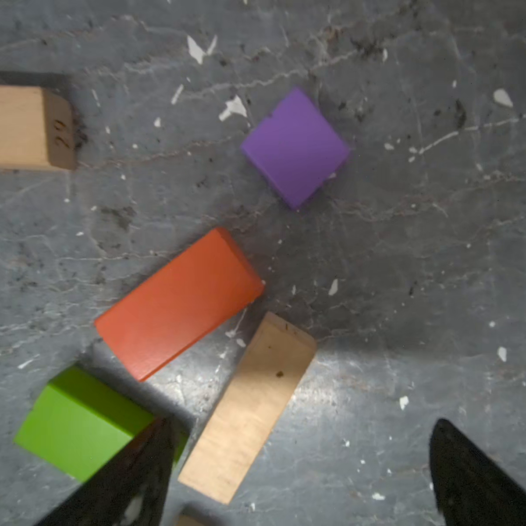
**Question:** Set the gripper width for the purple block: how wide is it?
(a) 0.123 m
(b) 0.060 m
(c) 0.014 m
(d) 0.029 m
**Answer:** (d)

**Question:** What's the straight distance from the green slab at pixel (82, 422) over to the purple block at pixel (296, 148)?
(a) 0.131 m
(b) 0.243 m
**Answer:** (a)

